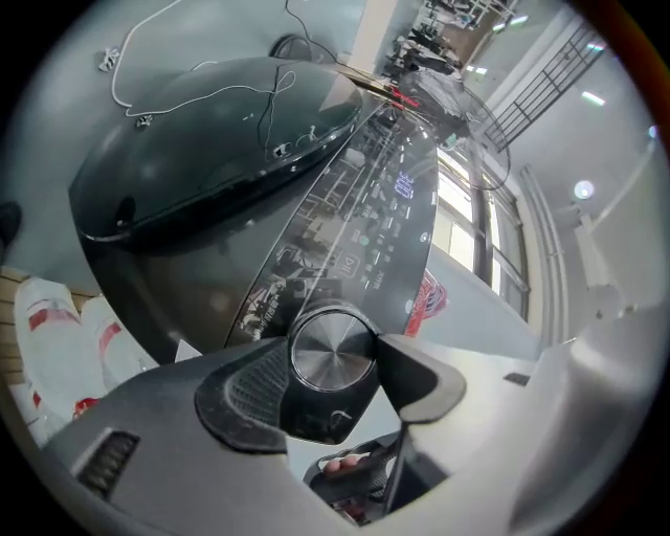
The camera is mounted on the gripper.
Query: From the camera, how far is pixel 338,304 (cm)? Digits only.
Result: 10.6
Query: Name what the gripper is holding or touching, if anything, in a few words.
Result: A round silver knob
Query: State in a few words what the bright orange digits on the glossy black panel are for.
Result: The lit digits are bluish-white, not orange.
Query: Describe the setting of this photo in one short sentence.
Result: It is an indoor room with large windows and ceiling lights.
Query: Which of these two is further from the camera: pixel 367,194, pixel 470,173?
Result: pixel 470,173
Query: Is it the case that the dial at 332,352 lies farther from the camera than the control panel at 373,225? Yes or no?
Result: No.
